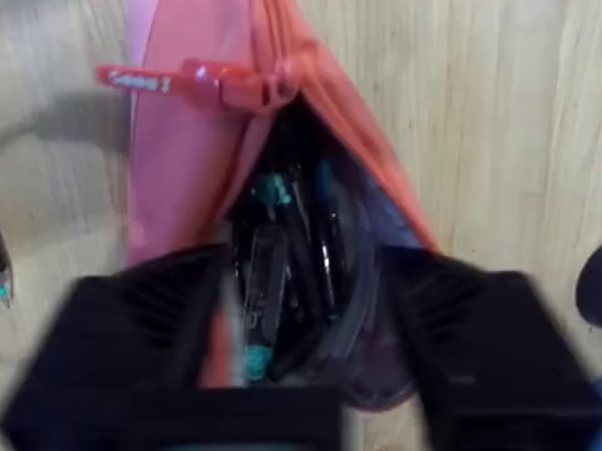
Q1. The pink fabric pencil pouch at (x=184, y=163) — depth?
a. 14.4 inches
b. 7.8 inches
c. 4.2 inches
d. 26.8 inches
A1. b.

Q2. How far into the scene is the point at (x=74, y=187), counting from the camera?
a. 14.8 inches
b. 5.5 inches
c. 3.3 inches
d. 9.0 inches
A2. d.

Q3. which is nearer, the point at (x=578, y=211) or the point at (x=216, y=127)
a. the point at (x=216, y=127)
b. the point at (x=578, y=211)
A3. a.

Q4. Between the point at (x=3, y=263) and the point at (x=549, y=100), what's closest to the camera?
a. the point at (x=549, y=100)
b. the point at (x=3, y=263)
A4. b.

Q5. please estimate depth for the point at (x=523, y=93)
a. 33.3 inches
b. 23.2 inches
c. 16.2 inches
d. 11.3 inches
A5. d.

